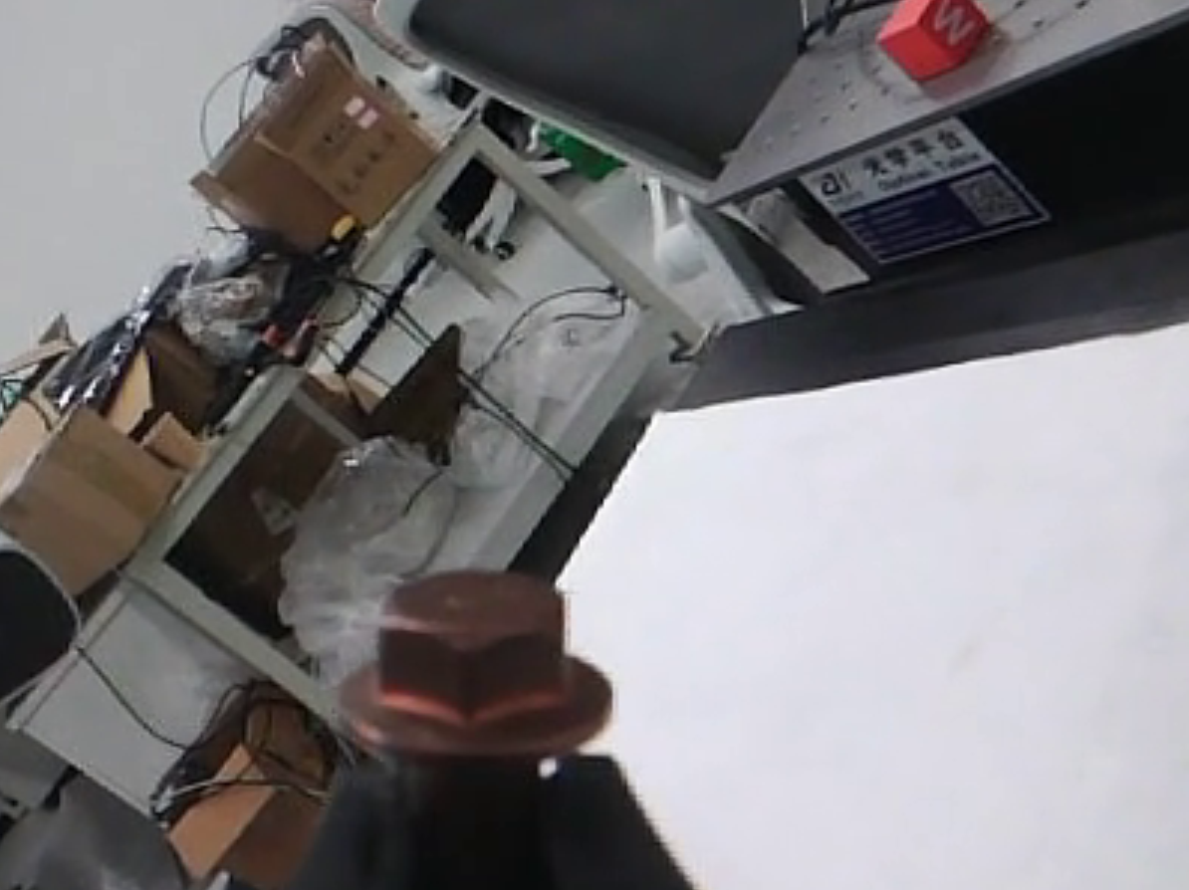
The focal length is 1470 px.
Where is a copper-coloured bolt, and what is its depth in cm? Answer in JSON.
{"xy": [473, 676], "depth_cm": 10.2}
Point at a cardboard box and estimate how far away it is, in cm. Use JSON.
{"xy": [336, 147], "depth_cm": 249.5}
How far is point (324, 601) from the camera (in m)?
2.62
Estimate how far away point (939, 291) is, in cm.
69.0
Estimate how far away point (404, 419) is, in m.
2.88
